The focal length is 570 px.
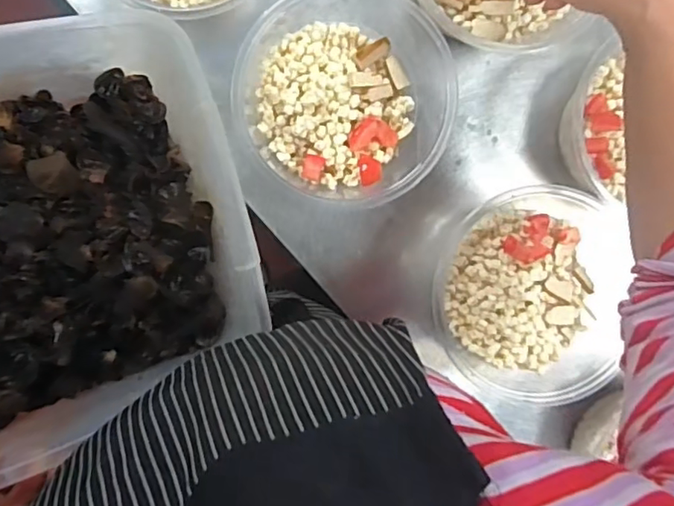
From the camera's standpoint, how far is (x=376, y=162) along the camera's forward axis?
1.523 ft

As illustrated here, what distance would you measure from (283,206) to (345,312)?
11.1 cm

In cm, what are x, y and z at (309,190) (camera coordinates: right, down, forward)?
(-2.4, -5.2, 46.6)

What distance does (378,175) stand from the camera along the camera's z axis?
0.462 m

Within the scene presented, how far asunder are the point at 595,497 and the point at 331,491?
94 millimetres

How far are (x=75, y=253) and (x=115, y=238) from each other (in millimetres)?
33

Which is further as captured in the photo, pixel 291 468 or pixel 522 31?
pixel 522 31

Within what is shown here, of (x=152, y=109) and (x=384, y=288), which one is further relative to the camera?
(x=384, y=288)

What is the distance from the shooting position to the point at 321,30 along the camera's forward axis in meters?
0.452

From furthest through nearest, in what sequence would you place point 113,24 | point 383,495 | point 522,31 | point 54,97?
point 522,31 > point 54,97 > point 113,24 > point 383,495

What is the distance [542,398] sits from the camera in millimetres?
540

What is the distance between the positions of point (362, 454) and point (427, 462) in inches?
0.98

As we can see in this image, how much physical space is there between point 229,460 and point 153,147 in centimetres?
28.4

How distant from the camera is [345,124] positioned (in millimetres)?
457

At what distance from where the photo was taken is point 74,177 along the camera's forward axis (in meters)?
0.412

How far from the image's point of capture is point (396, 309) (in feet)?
1.734

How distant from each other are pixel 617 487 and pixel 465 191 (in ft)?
1.095

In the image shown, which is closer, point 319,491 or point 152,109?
point 319,491

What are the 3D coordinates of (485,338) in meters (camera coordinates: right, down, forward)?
(0.120, 0.070, 0.495)

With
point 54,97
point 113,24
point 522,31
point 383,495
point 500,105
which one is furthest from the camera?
point 500,105

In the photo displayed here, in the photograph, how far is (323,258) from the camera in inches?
20.06

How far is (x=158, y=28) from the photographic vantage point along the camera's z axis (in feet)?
1.180

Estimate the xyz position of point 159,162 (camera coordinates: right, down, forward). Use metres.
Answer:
(-0.138, -0.071, 0.423)
